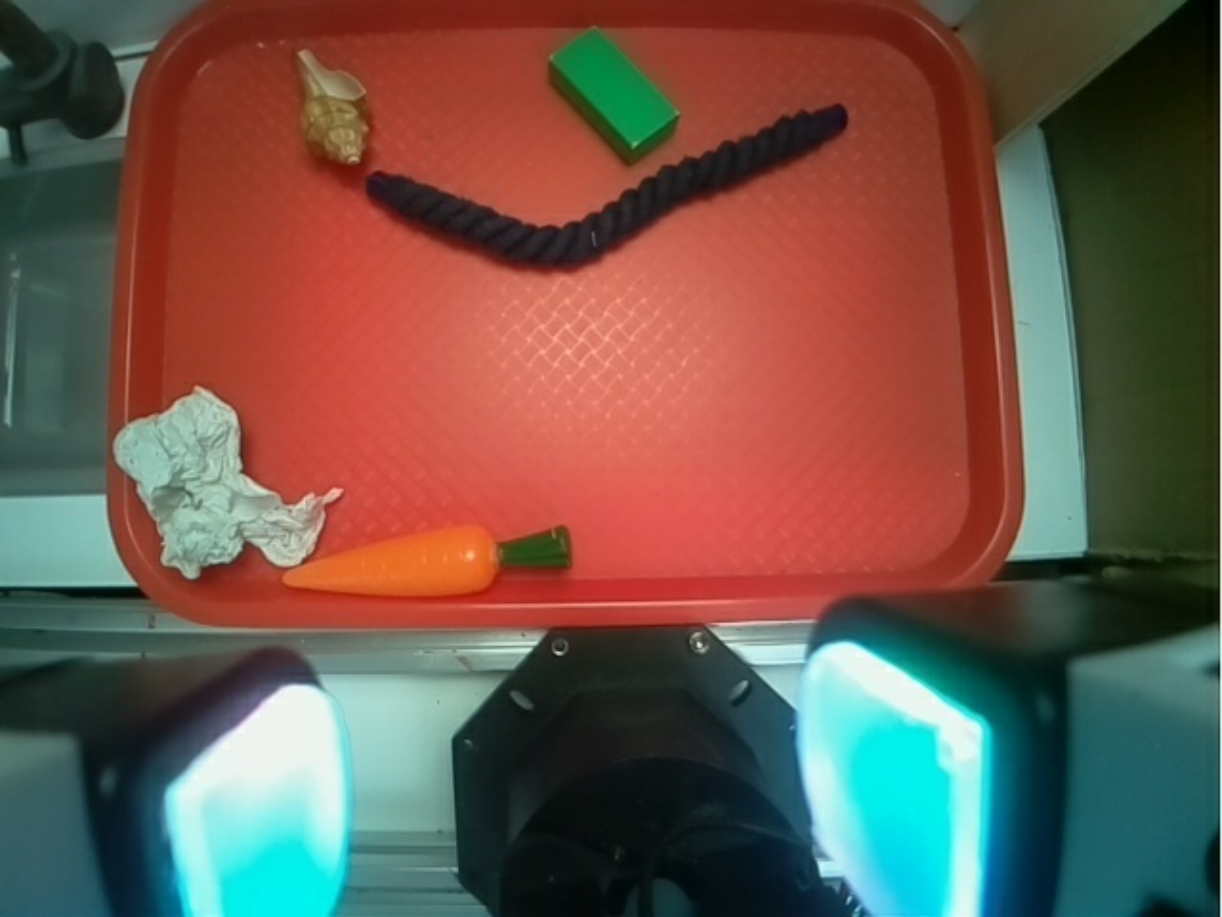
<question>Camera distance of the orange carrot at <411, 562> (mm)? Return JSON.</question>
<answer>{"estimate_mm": 262}</answer>
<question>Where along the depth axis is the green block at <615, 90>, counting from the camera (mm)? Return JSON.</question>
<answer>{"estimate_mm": 278}</answer>
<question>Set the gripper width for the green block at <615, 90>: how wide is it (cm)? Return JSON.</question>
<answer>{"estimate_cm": 3.4}</answer>
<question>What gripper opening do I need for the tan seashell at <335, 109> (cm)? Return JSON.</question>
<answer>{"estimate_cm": 2.7}</answer>
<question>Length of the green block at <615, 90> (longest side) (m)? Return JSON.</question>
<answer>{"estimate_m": 0.063}</answer>
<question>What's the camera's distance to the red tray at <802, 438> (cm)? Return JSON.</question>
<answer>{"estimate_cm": 28.6}</answer>
